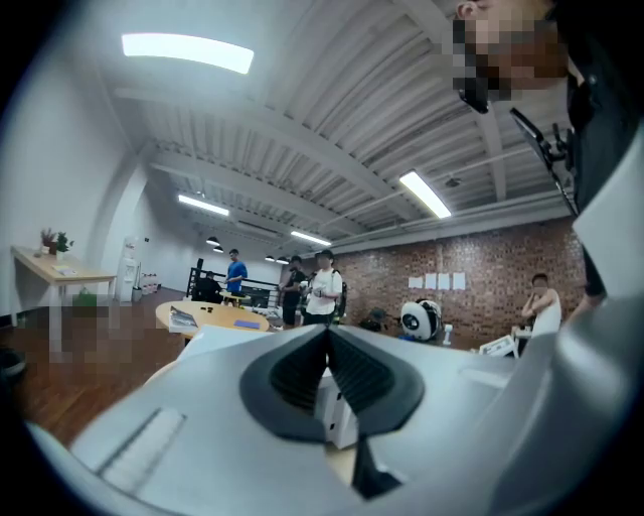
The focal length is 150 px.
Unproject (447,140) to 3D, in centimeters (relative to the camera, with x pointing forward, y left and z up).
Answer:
(123.9, -147.2, 131.3)

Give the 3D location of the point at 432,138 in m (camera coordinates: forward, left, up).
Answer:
(1.306, -1.295, 1.338)

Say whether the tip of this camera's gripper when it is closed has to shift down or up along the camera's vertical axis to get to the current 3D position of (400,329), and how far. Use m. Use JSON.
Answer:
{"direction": "down", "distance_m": 0.851}

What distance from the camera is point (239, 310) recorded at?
148.3 centimetres

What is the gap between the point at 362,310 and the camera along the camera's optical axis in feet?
12.143

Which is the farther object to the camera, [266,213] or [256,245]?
[256,245]

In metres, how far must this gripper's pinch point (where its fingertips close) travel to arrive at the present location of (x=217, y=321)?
1.332

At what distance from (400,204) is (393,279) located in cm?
166.6

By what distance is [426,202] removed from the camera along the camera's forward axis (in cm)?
161.8

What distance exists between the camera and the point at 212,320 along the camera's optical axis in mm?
1000

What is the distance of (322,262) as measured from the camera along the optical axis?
198.2cm

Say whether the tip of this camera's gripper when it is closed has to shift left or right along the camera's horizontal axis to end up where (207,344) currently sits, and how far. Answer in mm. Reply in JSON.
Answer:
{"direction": "left", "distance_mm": 260}

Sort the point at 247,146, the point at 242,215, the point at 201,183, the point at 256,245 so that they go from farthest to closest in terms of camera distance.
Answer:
the point at 256,245
the point at 242,215
the point at 201,183
the point at 247,146

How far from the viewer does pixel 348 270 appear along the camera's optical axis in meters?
4.529

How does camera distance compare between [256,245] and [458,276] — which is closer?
[458,276]

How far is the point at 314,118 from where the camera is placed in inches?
55.42

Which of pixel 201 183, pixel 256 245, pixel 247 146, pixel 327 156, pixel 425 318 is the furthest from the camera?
pixel 256 245

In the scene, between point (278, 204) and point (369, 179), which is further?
point (278, 204)

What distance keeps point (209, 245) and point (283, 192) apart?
314.5cm

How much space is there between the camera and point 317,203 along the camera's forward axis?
3.269m

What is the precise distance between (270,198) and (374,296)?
321.9cm

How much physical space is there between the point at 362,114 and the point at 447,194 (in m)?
1.956

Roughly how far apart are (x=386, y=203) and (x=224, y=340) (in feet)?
8.685

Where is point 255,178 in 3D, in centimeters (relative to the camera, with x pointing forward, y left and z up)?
(261.4, 127.5, 140.3)

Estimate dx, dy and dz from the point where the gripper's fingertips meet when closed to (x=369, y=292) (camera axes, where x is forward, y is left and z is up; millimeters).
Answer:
(3564, -1198, -966)

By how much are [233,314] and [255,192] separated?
86.19 inches

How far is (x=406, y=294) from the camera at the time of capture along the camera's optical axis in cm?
288.5
